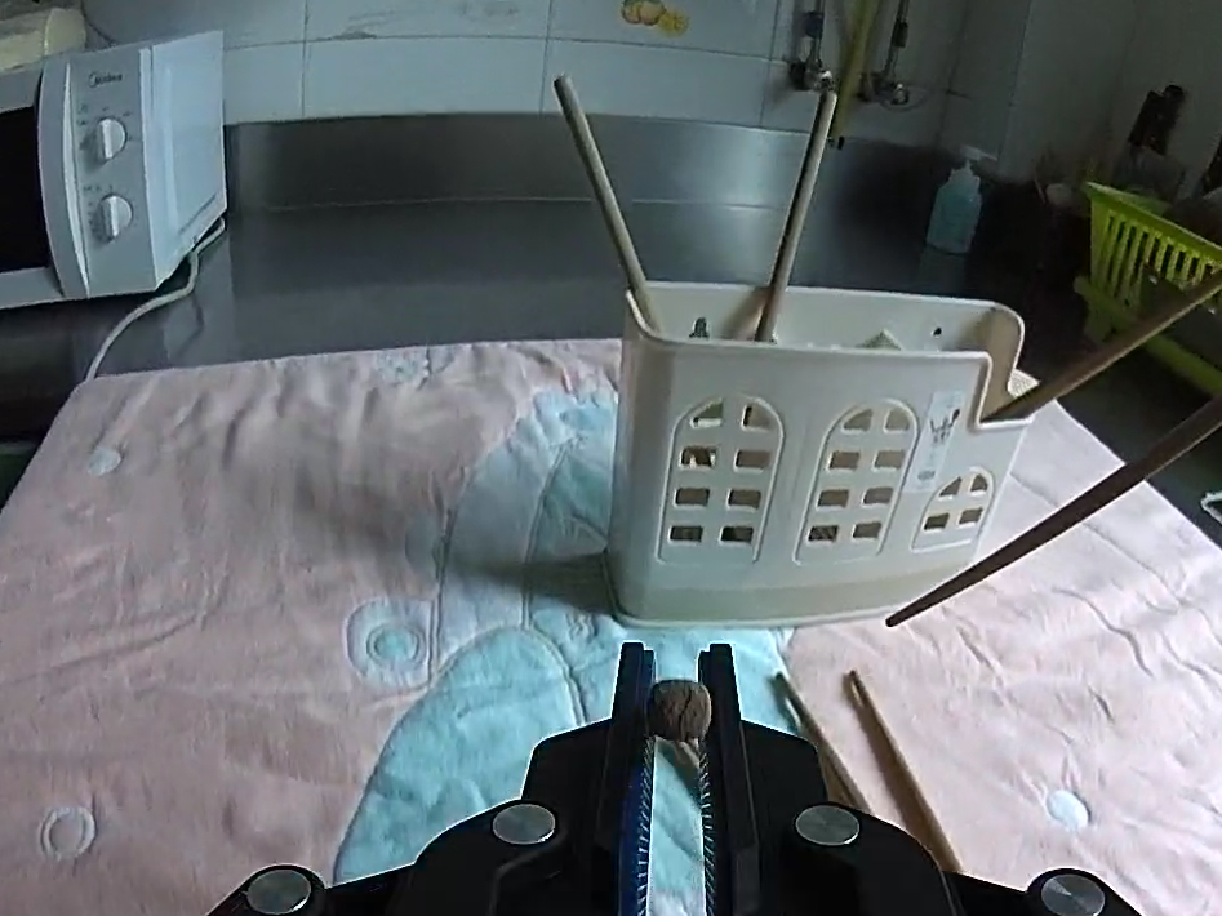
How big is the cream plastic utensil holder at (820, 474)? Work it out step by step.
Real span ≈ 15.6 cm
Opposite edges: (809, 621), (830, 290)
Span in pixels = √((830 − 809)² + (621 − 290)²) = 332 px
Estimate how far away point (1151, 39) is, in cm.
96.5
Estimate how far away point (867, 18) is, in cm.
103.4
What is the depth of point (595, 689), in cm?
32.5
